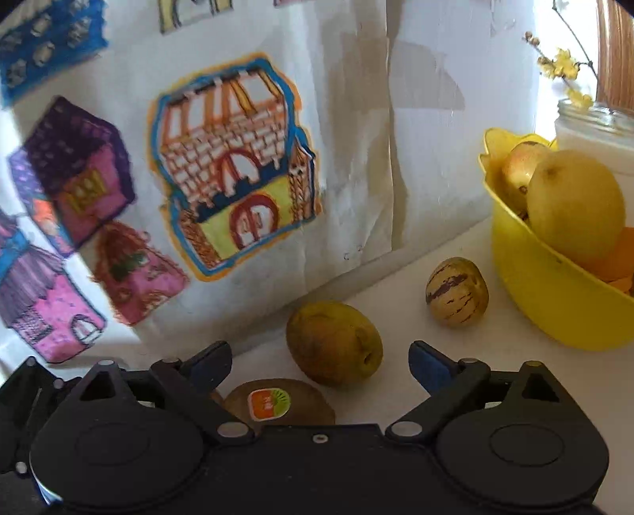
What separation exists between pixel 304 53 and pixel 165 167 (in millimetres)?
84

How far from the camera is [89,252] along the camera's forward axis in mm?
113

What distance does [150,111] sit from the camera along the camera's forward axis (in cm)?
9.8

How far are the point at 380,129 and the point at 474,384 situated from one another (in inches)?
5.85

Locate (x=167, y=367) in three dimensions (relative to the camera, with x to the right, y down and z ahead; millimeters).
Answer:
(-47, 29, 80)

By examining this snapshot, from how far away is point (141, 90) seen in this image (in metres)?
0.090

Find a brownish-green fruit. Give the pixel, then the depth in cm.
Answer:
(334, 342), 16.1 cm

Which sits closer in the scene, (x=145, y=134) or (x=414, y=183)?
(x=145, y=134)

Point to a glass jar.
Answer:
(594, 126)

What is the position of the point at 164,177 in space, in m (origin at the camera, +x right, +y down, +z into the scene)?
(-0.072, -0.044, 0.118)

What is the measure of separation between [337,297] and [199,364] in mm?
149

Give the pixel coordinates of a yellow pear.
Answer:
(574,206)

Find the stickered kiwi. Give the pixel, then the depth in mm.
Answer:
(277,404), 139 mm

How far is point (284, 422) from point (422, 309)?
13.5 centimetres

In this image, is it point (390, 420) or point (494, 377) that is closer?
point (494, 377)

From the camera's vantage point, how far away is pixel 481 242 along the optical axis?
24.9cm

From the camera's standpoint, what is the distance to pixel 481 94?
6.93 inches

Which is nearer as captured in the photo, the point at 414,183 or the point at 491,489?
the point at 491,489

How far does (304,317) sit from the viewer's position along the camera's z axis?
0.178 meters

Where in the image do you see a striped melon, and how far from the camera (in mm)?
(456, 291), 180 mm

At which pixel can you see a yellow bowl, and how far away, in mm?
(554, 300), 138 mm

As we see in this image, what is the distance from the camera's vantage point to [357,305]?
230 millimetres

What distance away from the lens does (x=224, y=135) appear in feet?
0.396
